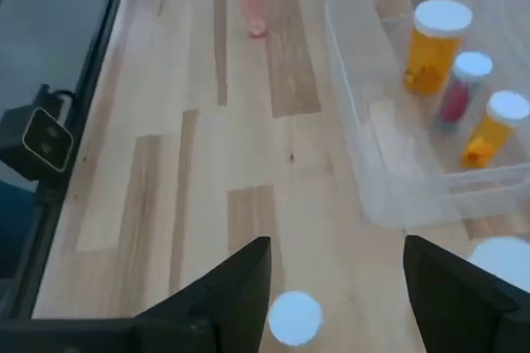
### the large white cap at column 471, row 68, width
2.7cm

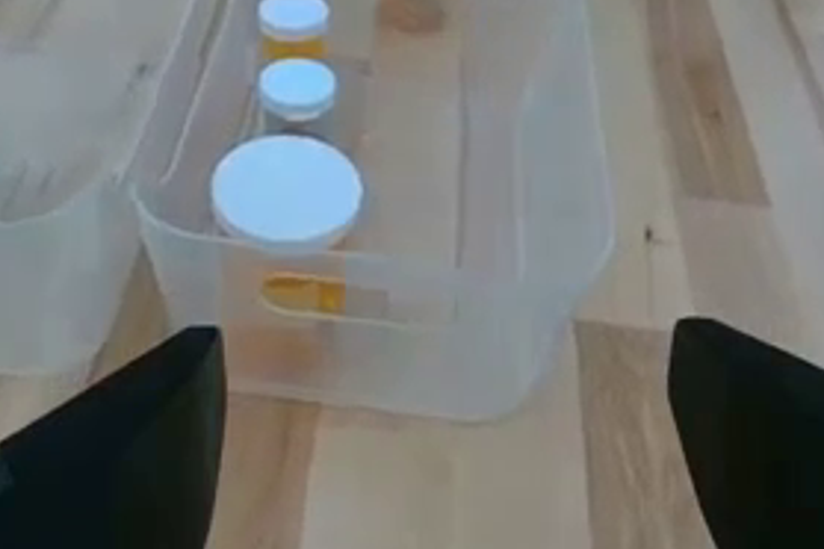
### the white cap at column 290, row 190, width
4.4cm

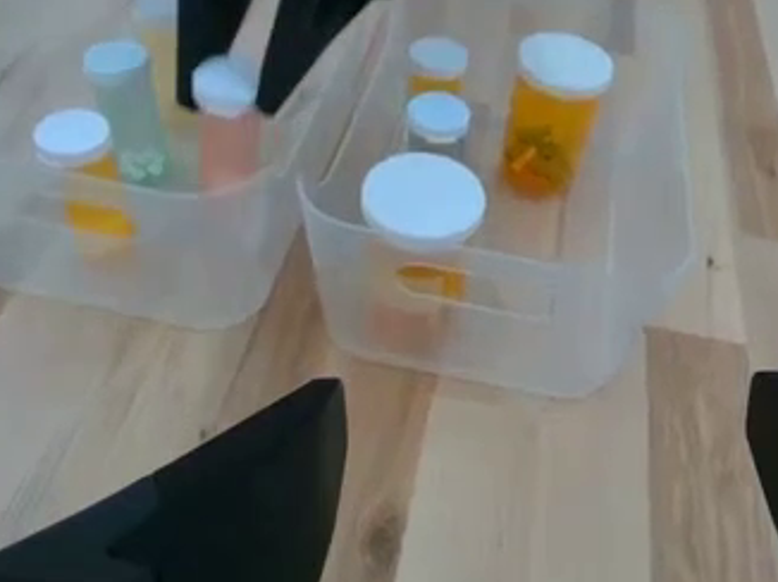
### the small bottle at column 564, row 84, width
3.9cm

